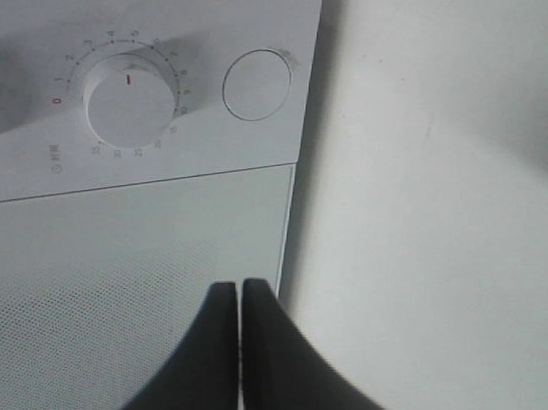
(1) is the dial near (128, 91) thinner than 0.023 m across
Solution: no
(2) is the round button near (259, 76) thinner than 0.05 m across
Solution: yes
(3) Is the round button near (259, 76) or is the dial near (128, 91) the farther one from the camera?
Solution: the round button
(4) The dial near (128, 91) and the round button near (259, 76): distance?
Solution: I'd say 0.066 m.
